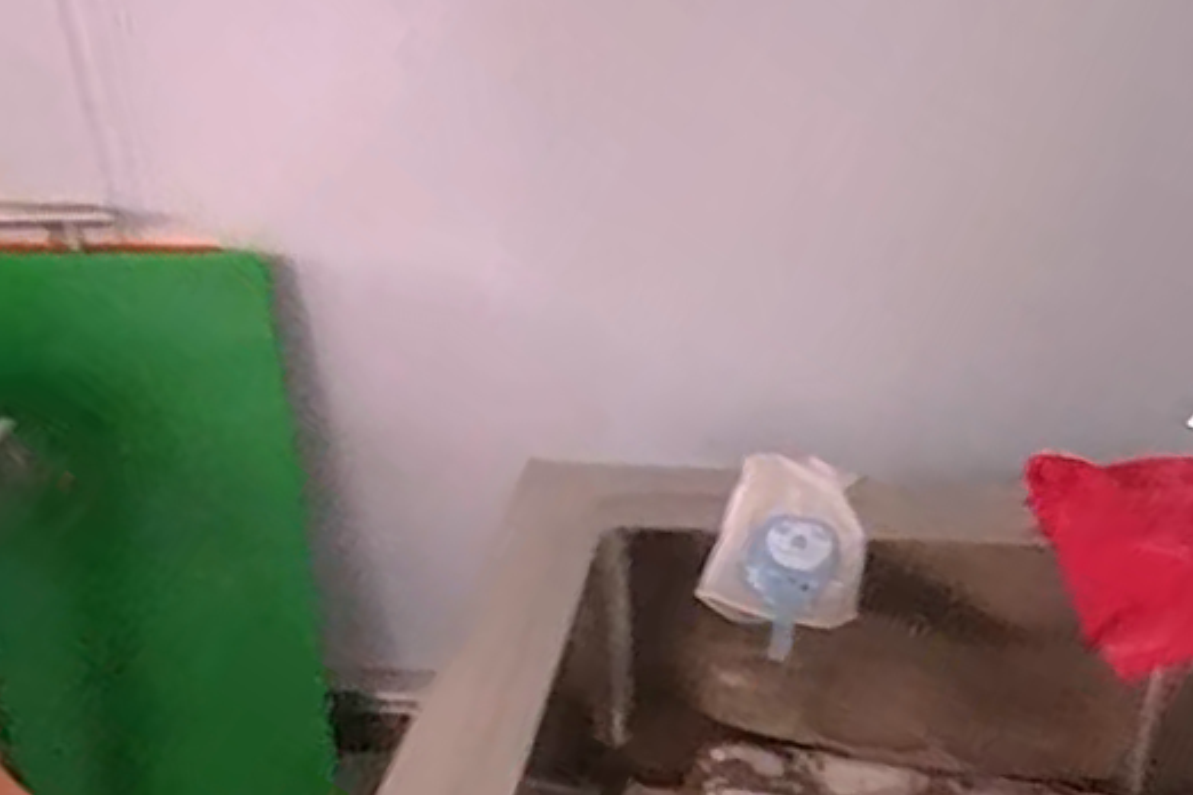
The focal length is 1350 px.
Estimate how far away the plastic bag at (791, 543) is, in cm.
92.7
